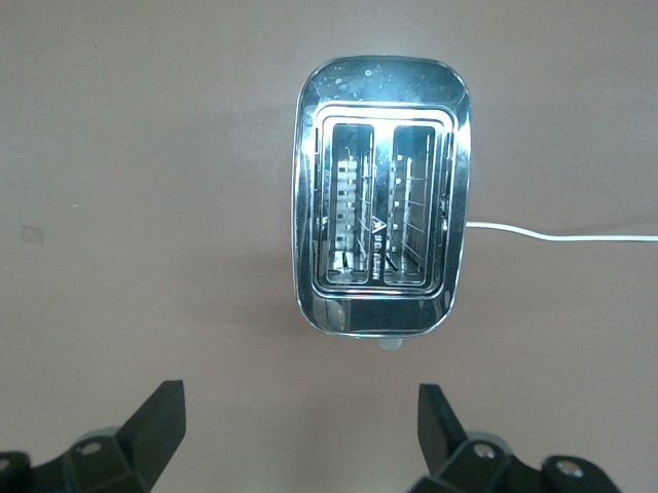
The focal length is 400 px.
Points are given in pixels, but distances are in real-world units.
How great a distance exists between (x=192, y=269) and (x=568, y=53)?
56.8 centimetres

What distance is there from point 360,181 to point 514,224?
0.938 ft

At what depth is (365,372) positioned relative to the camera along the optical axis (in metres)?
0.575

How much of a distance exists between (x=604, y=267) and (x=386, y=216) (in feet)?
1.276

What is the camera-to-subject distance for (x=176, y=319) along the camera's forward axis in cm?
56.0

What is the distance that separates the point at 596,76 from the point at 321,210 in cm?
42.6

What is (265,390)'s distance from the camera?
1.901 ft

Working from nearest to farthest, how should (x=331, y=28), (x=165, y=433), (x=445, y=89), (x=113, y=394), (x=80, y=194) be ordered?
(x=165, y=433) → (x=445, y=89) → (x=331, y=28) → (x=80, y=194) → (x=113, y=394)

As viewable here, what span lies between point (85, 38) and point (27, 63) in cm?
8.2

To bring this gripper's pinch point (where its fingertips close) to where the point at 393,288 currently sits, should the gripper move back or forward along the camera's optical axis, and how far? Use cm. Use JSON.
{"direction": "forward", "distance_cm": 20.0}

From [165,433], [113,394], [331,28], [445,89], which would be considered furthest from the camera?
[113,394]

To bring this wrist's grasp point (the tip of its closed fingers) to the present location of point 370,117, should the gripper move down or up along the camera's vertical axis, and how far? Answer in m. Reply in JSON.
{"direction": "up", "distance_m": 0.170}

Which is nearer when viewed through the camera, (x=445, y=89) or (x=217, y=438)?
(x=445, y=89)

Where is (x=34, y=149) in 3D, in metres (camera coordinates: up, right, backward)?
(0.130, -0.392, -0.519)

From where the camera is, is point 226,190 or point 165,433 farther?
point 226,190

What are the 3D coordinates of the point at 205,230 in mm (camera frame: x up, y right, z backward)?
(24, -172, -539)

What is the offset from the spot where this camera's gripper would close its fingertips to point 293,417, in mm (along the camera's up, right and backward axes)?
(-191, -46, -423)

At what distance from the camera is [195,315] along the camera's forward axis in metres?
0.559

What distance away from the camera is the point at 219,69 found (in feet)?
1.655

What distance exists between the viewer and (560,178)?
0.528 m

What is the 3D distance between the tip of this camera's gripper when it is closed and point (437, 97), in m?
0.270

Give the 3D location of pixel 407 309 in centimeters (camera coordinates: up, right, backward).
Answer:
(-5.7, 7.0, -36.5)

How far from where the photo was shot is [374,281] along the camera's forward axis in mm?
363

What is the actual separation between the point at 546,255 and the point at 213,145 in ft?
1.558

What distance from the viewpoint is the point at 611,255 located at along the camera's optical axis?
1.791ft

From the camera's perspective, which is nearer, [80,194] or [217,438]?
[80,194]

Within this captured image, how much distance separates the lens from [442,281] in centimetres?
36.6
